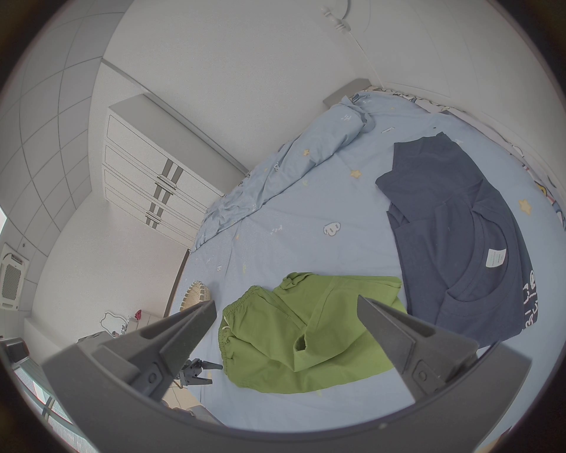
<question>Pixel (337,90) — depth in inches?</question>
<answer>39.8</answer>
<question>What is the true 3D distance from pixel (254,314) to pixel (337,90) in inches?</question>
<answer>65.1</answer>
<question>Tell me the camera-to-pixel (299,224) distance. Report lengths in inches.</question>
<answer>19.2</answer>
